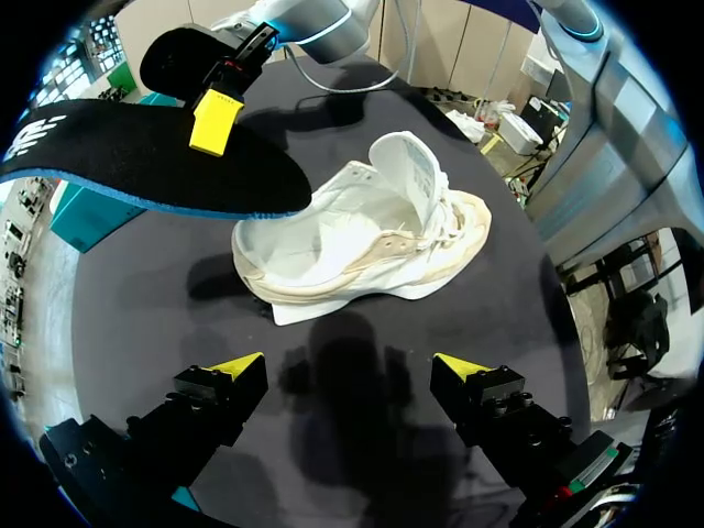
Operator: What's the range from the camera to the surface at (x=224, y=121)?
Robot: That's 98 millimetres.
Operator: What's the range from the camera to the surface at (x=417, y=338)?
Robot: That's 241 millimetres.
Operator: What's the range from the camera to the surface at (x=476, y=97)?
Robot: That's 1727 millimetres.
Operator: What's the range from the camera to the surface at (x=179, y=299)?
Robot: That's 250 millimetres.
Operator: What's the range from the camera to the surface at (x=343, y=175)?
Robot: That's 187 millimetres.
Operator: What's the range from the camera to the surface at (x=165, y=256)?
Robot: That's 273 millimetres.
